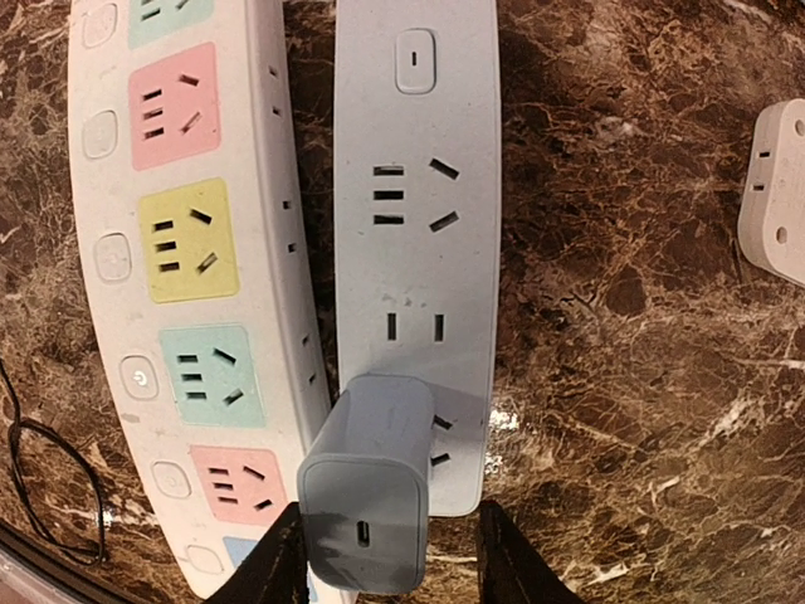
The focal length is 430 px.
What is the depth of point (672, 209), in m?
0.123
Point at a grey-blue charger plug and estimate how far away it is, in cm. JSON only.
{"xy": [371, 485], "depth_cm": 8.1}
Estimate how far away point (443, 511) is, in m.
0.128
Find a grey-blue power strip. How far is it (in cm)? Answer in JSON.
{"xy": [415, 189], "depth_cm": 10.7}
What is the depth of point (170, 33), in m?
0.102
